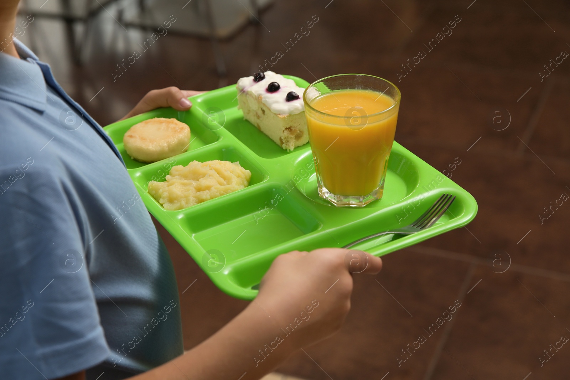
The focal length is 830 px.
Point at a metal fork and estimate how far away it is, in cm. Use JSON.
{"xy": [419, 222], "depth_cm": 67.9}
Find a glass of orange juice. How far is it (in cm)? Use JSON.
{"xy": [352, 135], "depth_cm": 69.1}
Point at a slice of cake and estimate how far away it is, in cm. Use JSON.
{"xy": [274, 108], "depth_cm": 76.8}
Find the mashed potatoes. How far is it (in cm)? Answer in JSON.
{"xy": [198, 183], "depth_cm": 72.5}
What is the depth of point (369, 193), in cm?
72.3
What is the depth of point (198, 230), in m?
0.701
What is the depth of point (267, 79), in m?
0.818
